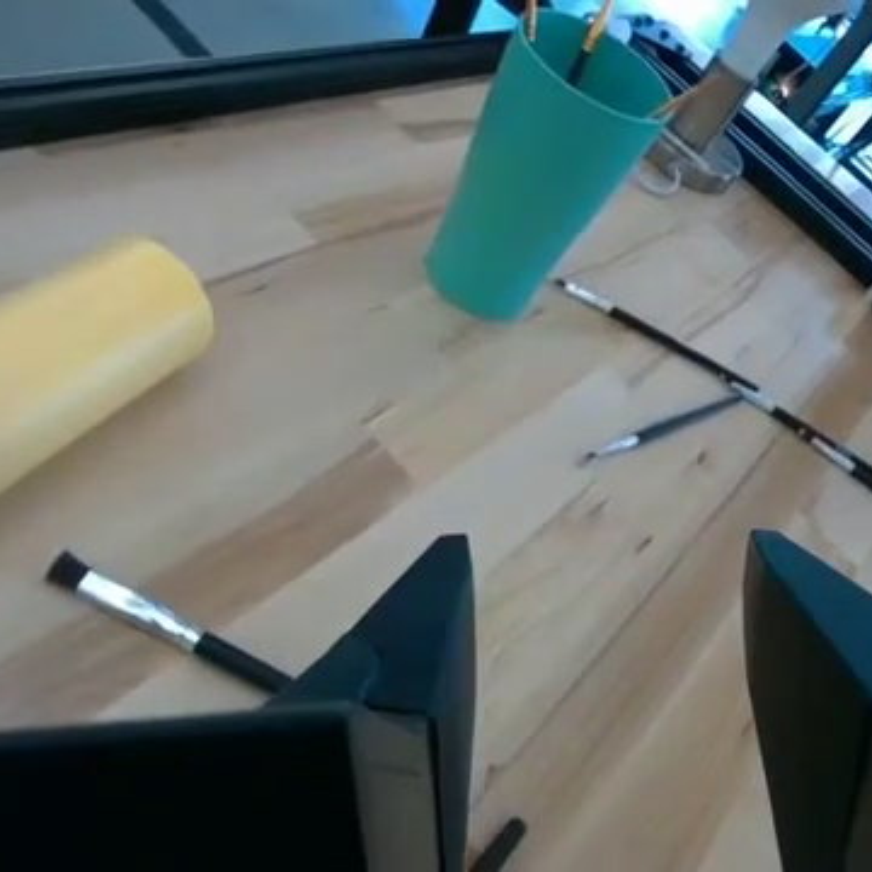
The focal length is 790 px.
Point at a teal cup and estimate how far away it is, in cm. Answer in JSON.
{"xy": [563, 136], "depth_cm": 32.3}
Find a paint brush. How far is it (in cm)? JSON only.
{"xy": [144, 614], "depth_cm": 24.8}
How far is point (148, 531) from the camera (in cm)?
26.5
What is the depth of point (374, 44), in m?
0.489
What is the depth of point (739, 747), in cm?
32.2
